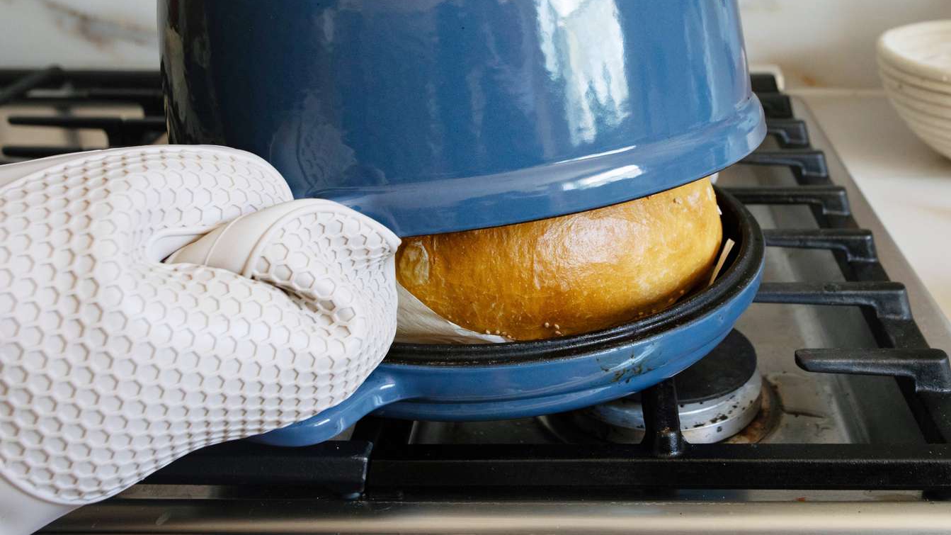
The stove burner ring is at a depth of 691mm.
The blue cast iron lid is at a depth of 563mm.
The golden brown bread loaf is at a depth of 619mm.
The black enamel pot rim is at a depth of 609mm.
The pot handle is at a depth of 589mm.
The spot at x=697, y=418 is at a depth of 690mm.
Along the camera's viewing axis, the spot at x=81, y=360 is 494mm out.
